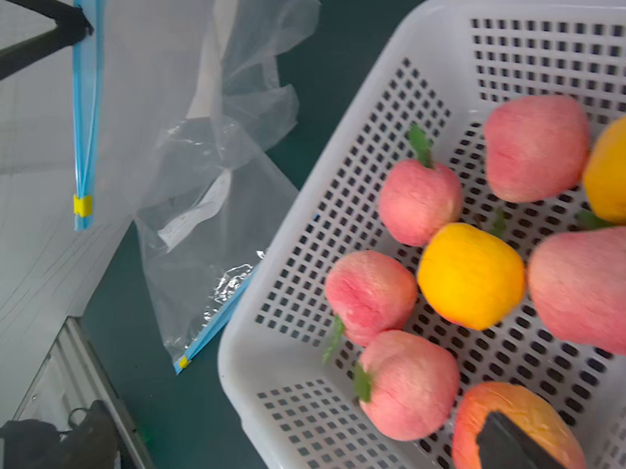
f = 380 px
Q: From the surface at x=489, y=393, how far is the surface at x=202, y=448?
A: approximately 325 mm
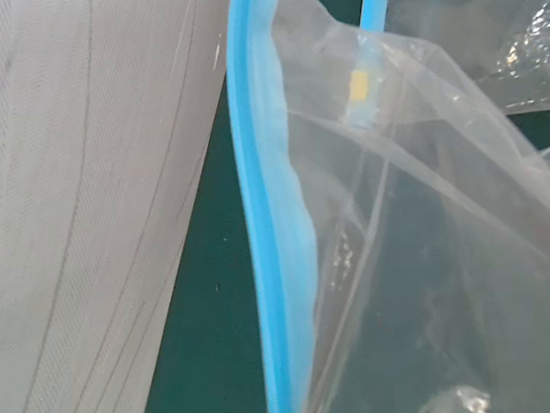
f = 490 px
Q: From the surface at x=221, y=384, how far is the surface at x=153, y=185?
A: approximately 126 mm
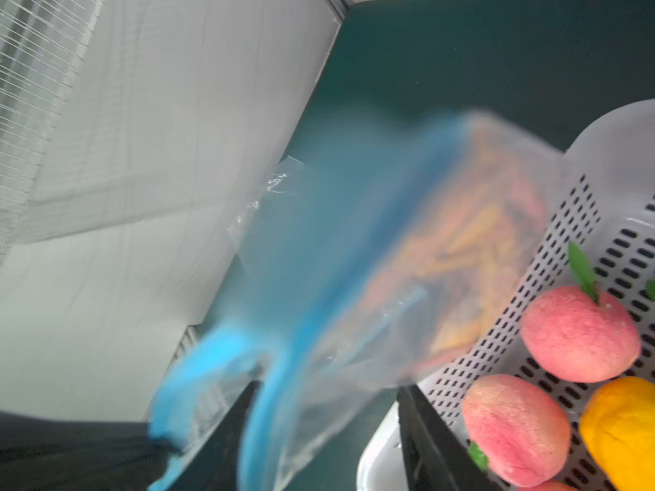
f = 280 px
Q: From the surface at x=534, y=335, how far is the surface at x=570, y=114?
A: approximately 232 mm
